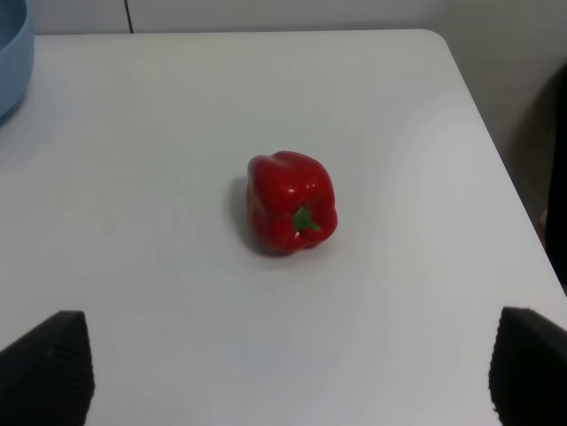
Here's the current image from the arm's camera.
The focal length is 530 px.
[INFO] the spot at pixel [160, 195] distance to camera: 48.8 cm
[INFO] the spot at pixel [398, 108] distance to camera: 58.1 cm
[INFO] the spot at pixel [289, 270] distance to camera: 44.5 cm
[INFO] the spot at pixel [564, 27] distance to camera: 74.9 cm
